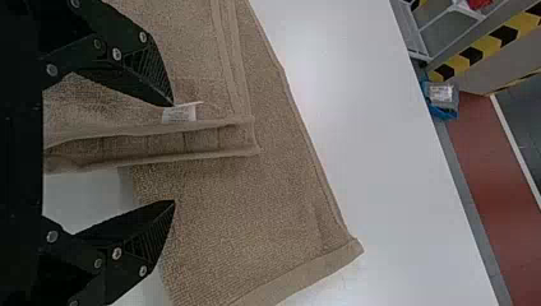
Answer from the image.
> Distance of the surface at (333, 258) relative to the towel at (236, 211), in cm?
10.3 centimeters
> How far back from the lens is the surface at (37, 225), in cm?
9.2 centimeters
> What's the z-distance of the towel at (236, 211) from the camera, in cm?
23.3 centimeters
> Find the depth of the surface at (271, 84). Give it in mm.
292 millimeters
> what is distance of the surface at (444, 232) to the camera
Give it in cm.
34.1 centimeters
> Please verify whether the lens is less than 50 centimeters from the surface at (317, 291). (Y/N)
Y
